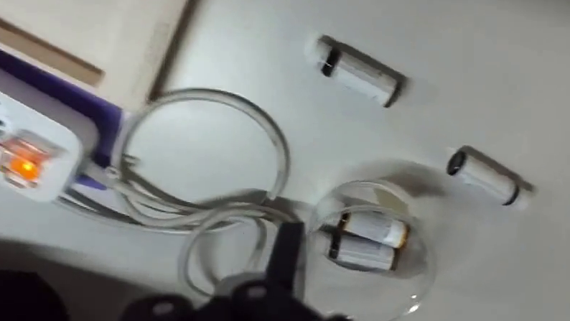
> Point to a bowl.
(382, 301)
